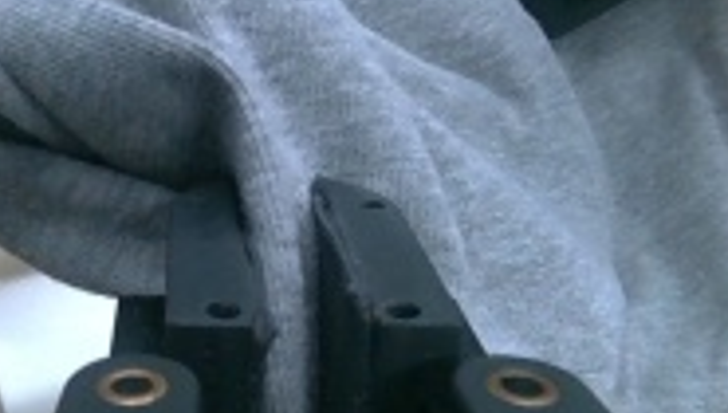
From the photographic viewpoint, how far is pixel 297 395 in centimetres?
8.9

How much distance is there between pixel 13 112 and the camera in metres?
0.093

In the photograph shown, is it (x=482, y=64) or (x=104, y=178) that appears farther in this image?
(x=482, y=64)

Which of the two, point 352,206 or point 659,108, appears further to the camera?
point 659,108

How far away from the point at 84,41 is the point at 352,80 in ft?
0.113

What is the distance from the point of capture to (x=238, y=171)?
0.097 metres

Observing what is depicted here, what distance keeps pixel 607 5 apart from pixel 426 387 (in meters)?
0.135

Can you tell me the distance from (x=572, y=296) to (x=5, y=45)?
93 millimetres

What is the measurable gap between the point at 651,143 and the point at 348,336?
140 mm

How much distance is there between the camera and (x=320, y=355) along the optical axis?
91 mm

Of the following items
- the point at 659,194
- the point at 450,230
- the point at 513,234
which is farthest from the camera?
the point at 659,194

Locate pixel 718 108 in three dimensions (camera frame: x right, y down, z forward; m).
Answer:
(0.075, -0.022, 0.205)

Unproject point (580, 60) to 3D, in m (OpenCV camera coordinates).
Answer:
(0.047, -0.033, 0.207)

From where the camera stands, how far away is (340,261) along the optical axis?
8.6cm

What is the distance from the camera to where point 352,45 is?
11.2 centimetres

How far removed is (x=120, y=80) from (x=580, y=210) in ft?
0.323

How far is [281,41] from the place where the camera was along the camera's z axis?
10.7 cm

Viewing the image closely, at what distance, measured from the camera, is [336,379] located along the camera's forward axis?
0.283 ft

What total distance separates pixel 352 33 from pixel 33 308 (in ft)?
0.689

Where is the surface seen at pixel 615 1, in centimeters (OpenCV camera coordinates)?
(5.1, -4.3, 19.2)

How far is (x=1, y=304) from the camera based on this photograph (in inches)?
10.97

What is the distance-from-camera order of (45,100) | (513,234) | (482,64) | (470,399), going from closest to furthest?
(470,399) < (45,100) < (513,234) < (482,64)

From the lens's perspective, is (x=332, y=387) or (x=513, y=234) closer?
(x=332, y=387)
